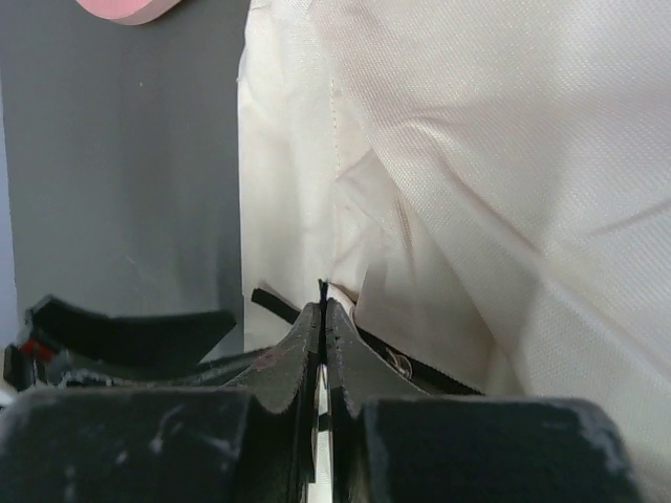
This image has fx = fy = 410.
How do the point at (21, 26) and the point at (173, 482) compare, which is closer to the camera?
the point at (173, 482)
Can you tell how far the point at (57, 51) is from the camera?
approx. 38.5cm
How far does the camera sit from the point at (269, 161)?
approx. 23.4cm
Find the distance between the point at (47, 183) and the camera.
approx. 42.9cm
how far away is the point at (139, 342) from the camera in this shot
approx. 27.2cm
